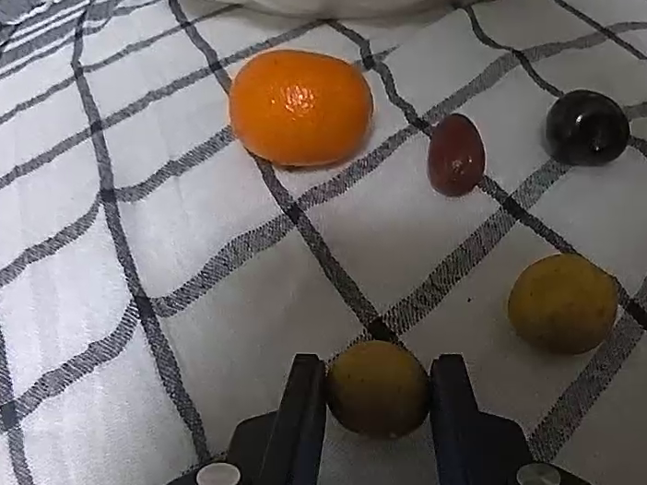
Prompt: Is the small orange fruit near x=299, y=109's width under 60 millimetres?
1: No
2: Yes
Response: 2

Prompt: How far from the camera would you say the small orange fruit near x=299, y=109 is?
1: 97 millimetres
2: 170 millimetres
Response: 2

Prompt: How far into the scene is the tiny dark fruit near x=585, y=122, counting from the camera?
1: 177 millimetres
2: 94 millimetres
Response: 1

